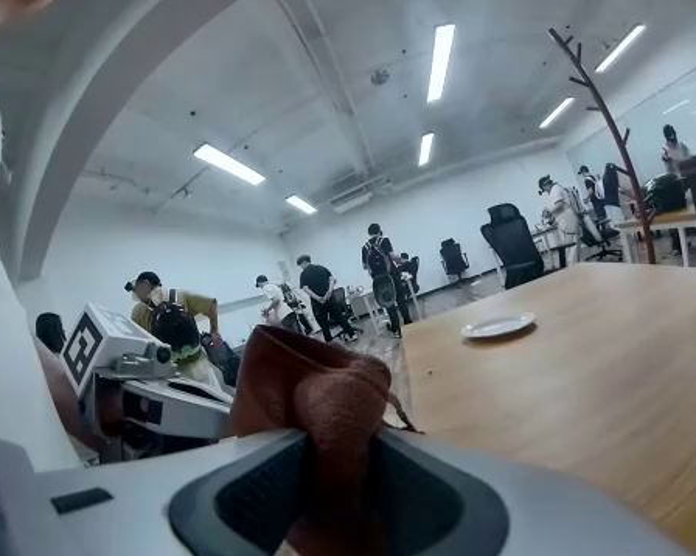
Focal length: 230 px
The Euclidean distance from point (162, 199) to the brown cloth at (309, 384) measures 383 centimetres.
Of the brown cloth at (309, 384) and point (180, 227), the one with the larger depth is point (180, 227).
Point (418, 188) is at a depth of 554 centimetres.
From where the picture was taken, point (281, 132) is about 315 centimetres away.
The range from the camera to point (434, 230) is 543 centimetres.
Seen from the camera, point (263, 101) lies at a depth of 241 centimetres.
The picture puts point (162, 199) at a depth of 272 centimetres.
